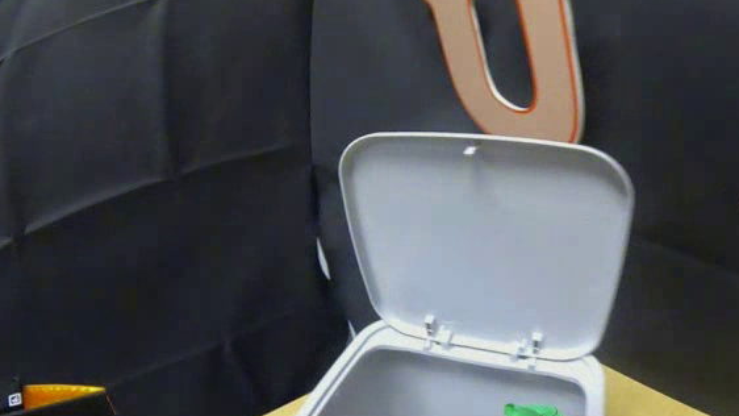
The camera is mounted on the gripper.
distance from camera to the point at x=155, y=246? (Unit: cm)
77cm
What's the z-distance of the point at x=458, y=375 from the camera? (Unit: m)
0.36m
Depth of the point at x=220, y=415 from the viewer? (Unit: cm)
91cm
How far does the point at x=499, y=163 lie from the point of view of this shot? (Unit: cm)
24cm
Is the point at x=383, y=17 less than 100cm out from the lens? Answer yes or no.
Yes
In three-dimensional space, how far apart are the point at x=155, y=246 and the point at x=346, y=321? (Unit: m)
0.54m
